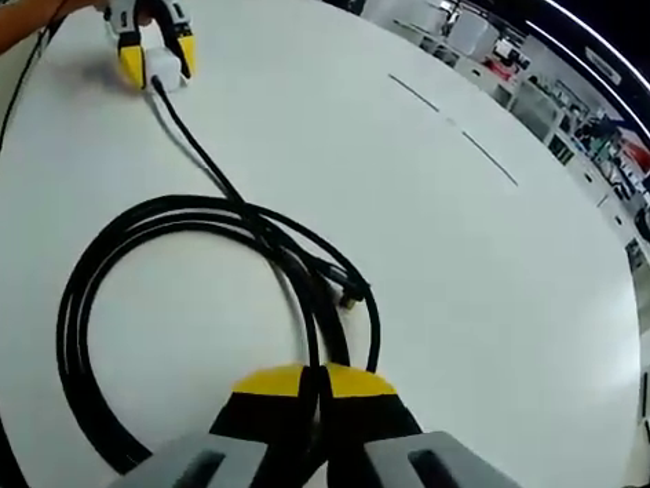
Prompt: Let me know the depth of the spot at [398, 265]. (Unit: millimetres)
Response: 191 mm, roughly.

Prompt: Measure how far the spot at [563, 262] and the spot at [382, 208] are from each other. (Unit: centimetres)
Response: Roughly 29.8 cm in a straight line.

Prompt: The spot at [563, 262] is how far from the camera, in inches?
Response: Depth: 11.7 in.

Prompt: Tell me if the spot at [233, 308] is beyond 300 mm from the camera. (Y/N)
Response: N.

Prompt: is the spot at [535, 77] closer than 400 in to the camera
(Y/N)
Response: Y.

